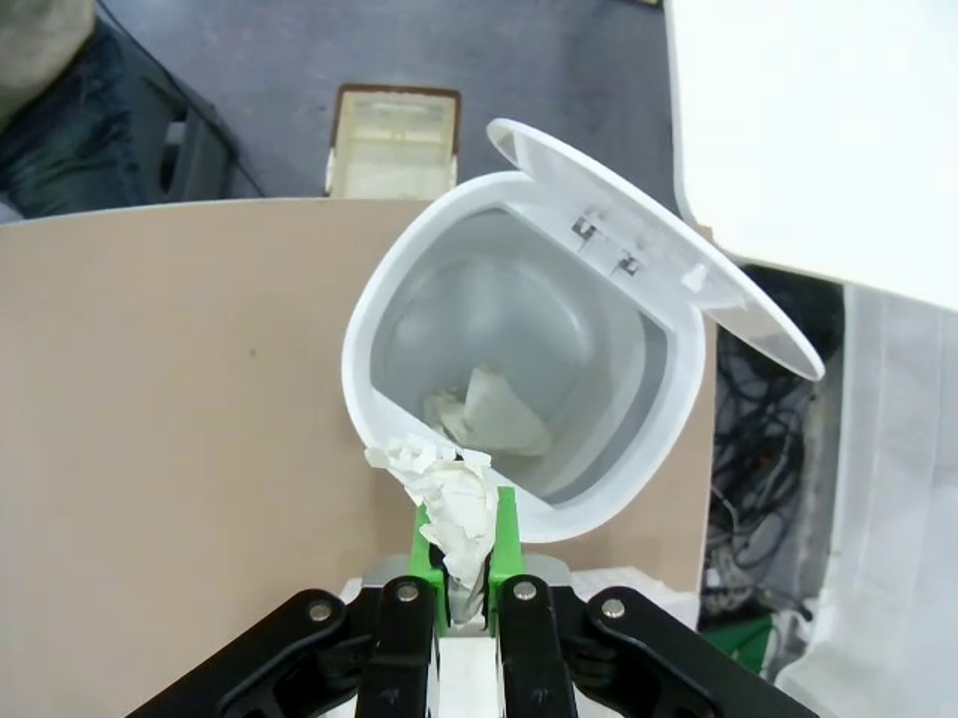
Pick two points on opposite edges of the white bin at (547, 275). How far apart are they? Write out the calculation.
Real size ≈ 13.3 cm
Opposite edges: (401, 234), (670, 449)
Size in the image = sqrt((670 - 401)^2 + (449 - 234)^2) = 344 px
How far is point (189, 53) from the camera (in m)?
1.096
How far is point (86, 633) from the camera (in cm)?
30.1
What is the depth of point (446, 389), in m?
0.303
